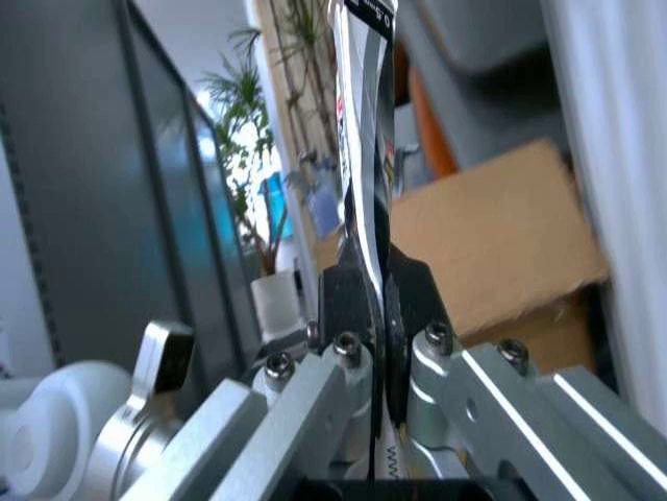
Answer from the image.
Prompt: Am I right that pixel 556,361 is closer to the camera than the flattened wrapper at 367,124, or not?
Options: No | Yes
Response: No

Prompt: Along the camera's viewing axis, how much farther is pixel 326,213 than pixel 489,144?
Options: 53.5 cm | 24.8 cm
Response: 24.8 cm

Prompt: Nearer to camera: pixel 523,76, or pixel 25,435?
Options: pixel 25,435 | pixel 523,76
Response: pixel 25,435

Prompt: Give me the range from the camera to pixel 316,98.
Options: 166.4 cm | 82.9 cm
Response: 166.4 cm

